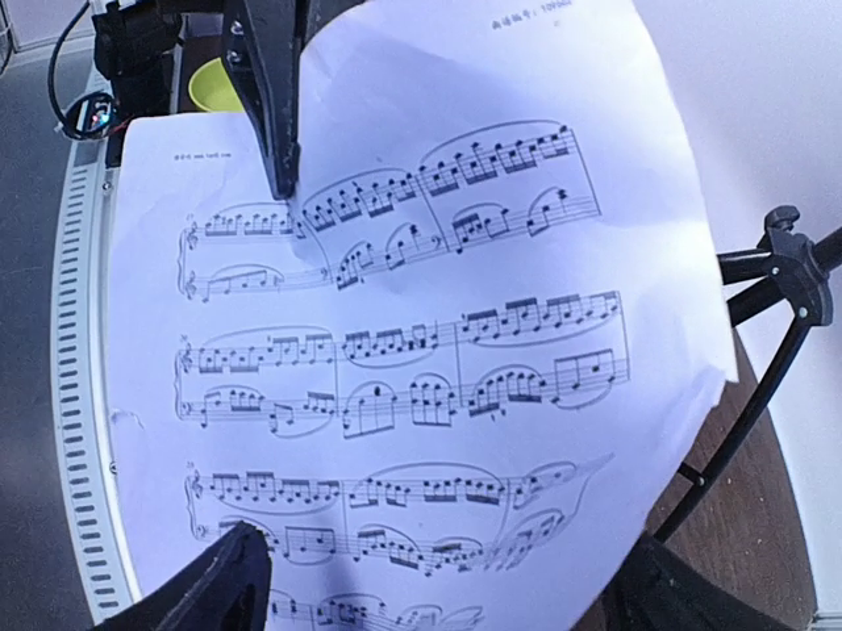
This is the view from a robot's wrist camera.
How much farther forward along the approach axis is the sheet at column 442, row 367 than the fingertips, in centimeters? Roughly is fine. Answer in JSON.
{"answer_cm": 5}

